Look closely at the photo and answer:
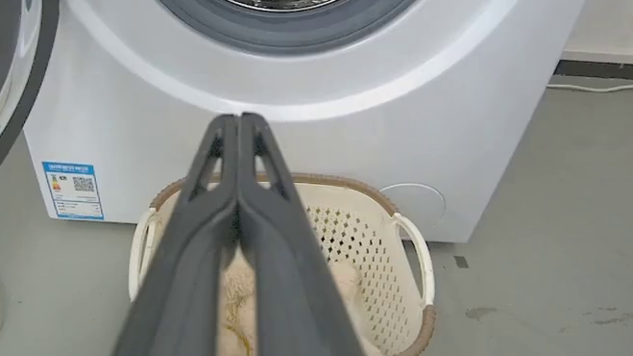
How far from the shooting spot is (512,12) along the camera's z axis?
475mm

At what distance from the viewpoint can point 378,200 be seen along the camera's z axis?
605mm

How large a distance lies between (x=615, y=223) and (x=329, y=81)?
1.960 feet

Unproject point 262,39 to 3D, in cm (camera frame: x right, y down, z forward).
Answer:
(-5.8, -15.0, 50.0)

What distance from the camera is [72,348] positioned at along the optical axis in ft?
1.84

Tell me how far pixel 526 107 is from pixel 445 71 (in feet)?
0.37

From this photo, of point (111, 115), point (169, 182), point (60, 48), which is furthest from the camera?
point (169, 182)

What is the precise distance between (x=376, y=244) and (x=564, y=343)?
0.922 feet

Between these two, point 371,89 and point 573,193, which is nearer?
point 371,89

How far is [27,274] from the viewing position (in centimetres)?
61.5

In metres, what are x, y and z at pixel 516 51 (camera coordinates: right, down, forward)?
(0.209, -0.133, 0.508)

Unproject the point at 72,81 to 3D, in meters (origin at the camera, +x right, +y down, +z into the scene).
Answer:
(-0.274, -0.106, 0.492)

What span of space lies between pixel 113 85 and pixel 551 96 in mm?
981

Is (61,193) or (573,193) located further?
(573,193)

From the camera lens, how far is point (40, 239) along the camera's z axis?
65.8cm

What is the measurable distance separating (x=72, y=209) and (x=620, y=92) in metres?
1.20

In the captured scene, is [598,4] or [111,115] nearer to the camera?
[111,115]

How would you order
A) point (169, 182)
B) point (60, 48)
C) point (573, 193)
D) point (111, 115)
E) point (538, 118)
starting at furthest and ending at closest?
point (538, 118), point (573, 193), point (169, 182), point (111, 115), point (60, 48)

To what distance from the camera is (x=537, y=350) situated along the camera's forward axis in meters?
0.67

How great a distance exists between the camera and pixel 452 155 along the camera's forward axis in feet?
1.99

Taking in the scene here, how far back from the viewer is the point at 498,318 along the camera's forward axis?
69.6 cm

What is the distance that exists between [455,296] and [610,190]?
0.42m

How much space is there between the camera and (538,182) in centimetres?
90.7
